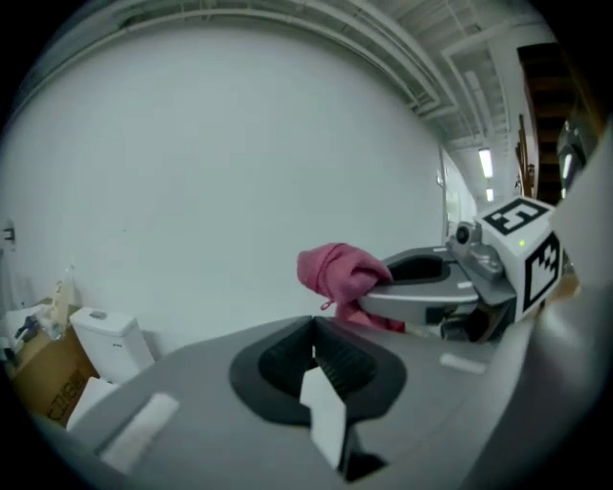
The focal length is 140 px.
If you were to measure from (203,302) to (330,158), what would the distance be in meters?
0.988

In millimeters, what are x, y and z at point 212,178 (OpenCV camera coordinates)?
(-416, -283, 514)

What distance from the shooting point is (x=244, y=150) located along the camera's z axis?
551 mm

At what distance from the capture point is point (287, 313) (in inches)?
28.74

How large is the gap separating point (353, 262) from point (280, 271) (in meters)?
0.630

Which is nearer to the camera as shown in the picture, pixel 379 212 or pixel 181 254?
pixel 181 254

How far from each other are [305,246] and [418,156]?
5.117ft

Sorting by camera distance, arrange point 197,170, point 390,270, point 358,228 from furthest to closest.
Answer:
1. point 358,228
2. point 197,170
3. point 390,270

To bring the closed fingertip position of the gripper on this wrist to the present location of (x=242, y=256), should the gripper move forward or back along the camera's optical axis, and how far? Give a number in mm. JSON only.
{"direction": "forward", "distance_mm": 499}

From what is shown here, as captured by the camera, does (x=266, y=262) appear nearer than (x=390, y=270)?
No

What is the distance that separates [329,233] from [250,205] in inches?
17.01

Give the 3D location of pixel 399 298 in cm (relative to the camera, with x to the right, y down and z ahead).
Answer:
(6.5, 3.9, 9.1)

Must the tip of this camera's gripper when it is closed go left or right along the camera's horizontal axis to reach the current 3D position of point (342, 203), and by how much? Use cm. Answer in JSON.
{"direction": "right", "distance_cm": 18.0}

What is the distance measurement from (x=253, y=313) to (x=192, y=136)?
2.892 ft

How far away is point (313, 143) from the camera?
684mm

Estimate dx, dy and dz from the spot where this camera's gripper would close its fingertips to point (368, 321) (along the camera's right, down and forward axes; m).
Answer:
(0.042, 0.012, 0.000)

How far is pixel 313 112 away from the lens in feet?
2.151

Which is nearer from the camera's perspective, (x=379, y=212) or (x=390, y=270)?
(x=390, y=270)

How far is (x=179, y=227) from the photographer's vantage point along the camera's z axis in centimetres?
48.1

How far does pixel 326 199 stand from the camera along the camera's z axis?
75.3cm

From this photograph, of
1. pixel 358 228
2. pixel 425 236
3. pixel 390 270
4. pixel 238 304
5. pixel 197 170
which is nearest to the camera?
pixel 390 270

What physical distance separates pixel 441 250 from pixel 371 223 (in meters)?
0.853

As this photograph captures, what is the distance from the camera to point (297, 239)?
0.709 meters

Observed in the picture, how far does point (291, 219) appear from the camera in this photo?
68.5cm

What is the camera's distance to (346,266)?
9.6 centimetres

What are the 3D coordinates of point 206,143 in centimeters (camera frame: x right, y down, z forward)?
(-45.3, -44.6, 47.3)

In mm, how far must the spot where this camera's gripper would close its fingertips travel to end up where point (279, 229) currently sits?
590
